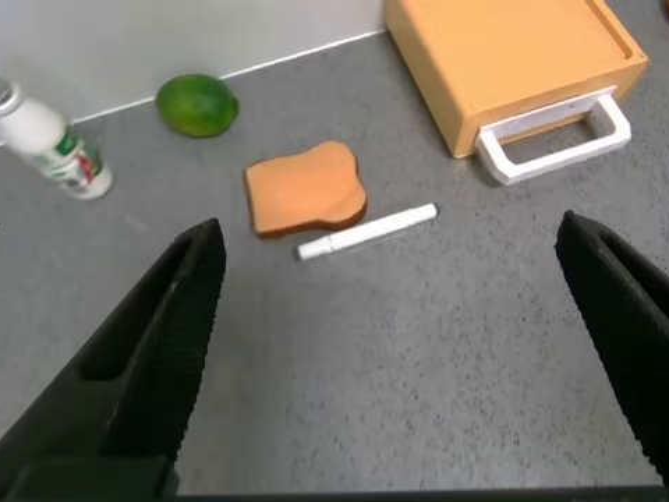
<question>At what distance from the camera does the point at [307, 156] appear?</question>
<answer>470 mm</answer>
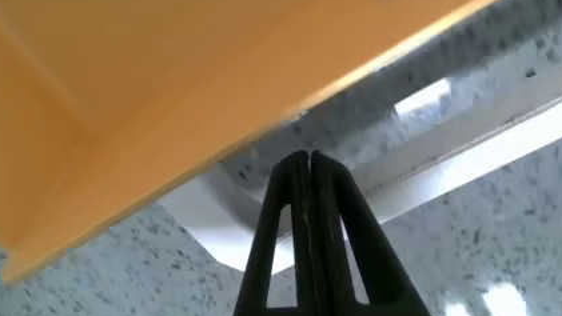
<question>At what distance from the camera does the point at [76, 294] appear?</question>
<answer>178 mm</answer>
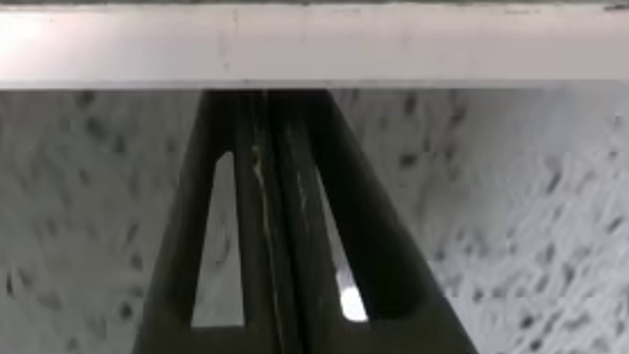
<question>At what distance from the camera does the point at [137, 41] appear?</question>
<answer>93 mm</answer>
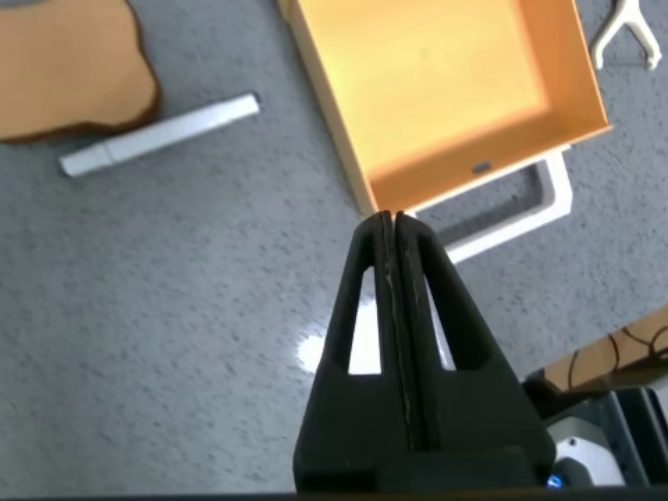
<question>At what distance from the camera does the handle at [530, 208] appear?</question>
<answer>388 mm</answer>
